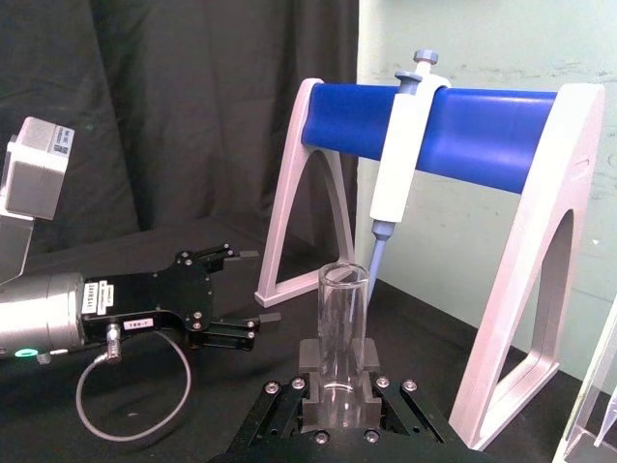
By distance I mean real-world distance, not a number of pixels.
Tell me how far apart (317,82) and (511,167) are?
0.243 m

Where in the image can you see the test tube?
(342, 329)

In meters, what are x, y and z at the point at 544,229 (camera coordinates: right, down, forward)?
(0.155, -0.002, 0.247)

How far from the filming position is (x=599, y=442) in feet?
0.968

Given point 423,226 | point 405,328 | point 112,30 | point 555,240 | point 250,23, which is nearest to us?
point 555,240

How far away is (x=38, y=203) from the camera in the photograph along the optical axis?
20.2 centimetres

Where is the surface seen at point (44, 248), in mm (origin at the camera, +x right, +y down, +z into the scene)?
(-438, 28, 624)

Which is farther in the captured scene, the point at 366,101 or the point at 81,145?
the point at 81,145

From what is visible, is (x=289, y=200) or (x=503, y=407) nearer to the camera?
(x=503, y=407)

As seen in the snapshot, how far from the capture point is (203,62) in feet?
2.177

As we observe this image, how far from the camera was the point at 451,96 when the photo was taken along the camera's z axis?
30.1cm

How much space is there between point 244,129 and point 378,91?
429mm

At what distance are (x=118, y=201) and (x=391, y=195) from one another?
0.524 m

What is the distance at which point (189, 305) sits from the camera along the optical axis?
12.07 inches

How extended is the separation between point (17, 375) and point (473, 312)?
76.7 centimetres

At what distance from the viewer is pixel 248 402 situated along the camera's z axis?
0.358 meters

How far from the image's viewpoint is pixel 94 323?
0.280 meters

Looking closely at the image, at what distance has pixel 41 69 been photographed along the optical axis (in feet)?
1.757
